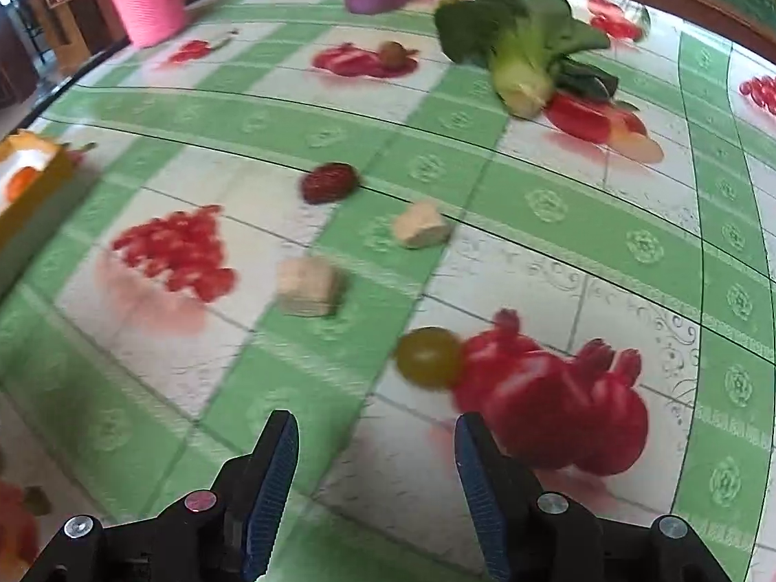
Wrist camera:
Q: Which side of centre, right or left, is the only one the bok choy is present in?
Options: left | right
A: right
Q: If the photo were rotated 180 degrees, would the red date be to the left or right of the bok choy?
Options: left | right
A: right
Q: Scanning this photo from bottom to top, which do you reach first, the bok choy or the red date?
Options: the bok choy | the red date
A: the red date
